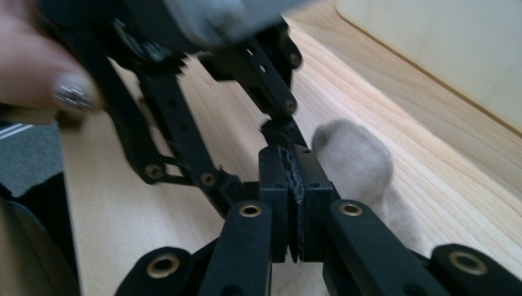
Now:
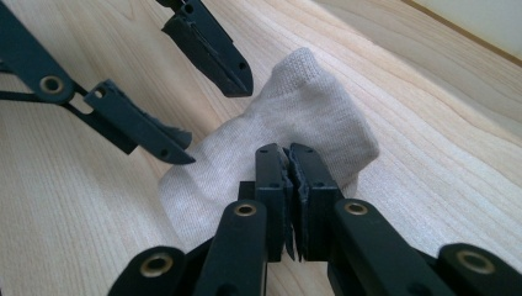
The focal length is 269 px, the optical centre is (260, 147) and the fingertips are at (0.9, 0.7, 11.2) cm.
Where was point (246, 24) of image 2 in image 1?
[314, 100]
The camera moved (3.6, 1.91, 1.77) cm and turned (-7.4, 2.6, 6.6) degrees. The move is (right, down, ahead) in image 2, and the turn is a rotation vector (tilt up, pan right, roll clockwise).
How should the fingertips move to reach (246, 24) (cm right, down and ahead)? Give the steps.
Match in image 1: (314, 100)
Lens distortion: small
With the camera's turn undone = (314, 100) rotated by (7.4, -2.6, -6.6) degrees = (295, 58)
Parallax in x = 295 - 246 = 49 px
Pixels from centre = 295 - 260 = 35 px
Depth = (focal length · move right - pixels from centre · move ahead) / parallax = (269 · 3.6 - 35 · 1.77) / 49 = (968.4 - 61.95) / 49 = 906.45 / 49 = 18.5 cm
Right of the camera ≈ -0.9 cm
Down from the camera ≈ -8.6 cm
Offset = (right, down, depth) - fingertips = (-0.9, -8.6, 18.5) - (0.9, 0.7, 11.2) = (-1.8, -9.3, 7.3) cm
Is that point where the fingertips would close? no
